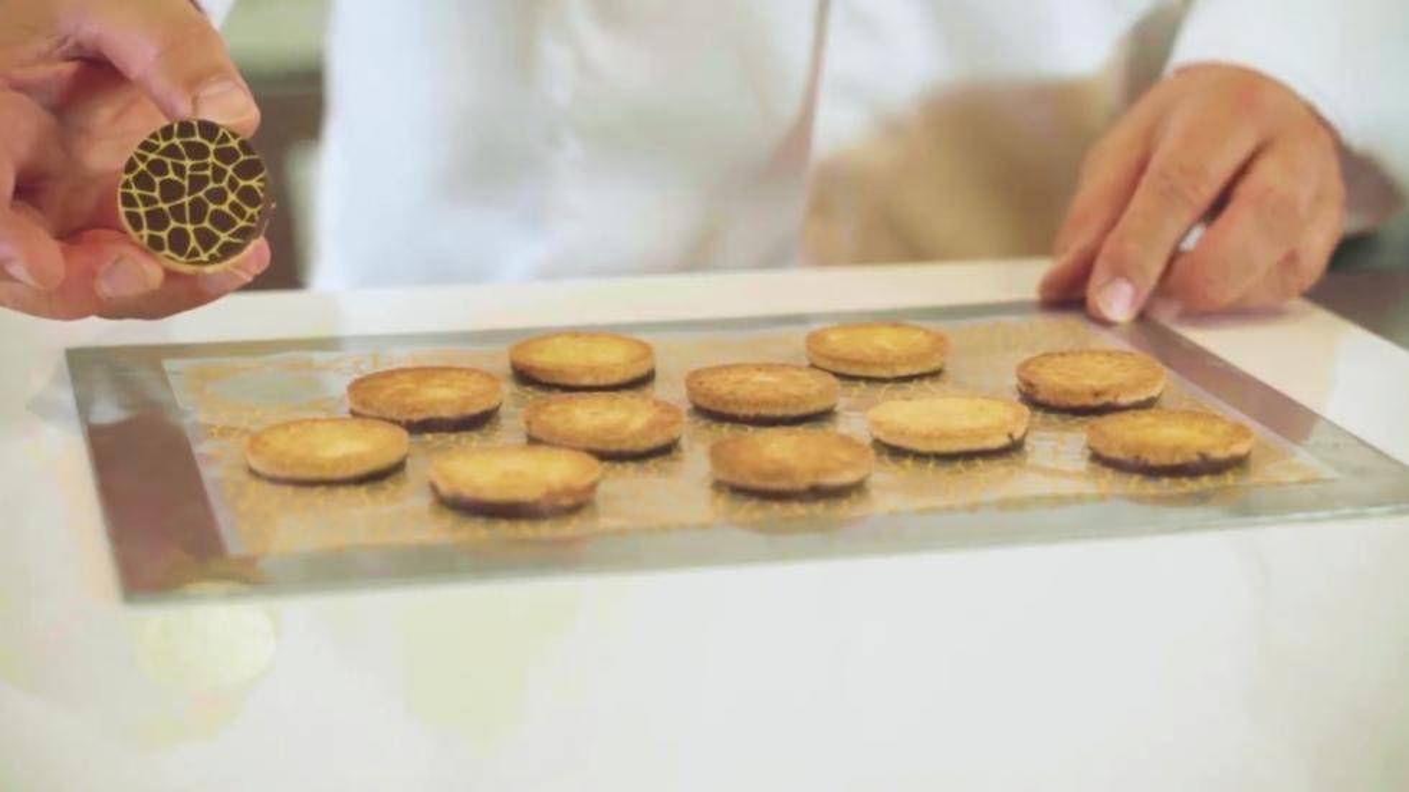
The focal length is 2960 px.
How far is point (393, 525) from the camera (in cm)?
82.8
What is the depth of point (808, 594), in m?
0.803
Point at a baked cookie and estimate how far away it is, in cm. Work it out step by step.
Location: (515, 480)
Endpoints: (430, 480), (600, 480)
Apparent size = 600 - 430 = 170 px
Real size ≈ 4.8 cm
Depth = focal length * real size / apparent size = 2960 * 4.8 / 170 = 83.6 cm
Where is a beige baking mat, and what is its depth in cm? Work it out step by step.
Location: (676, 472)
Endpoints: (202, 454), (1314, 463)
Apparent size = sqrt((1314 - 202)^2 + (463 - 454)^2) = 1112 px
Real size ≈ 33.0 cm
Depth = focal length * real size / apparent size = 2960 * 33.0 / 1112 = 87.8 cm
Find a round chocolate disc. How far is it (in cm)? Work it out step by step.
Location: (194, 194)
Endpoints: (132, 151), (258, 237)
Apparent size = sqrt((258 - 132)^2 + (237 - 151)^2) = 153 px
Real size ≈ 4.8 cm
Depth = focal length * real size / apparent size = 2960 * 4.8 / 153 = 92.9 cm
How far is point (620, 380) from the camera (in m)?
0.956
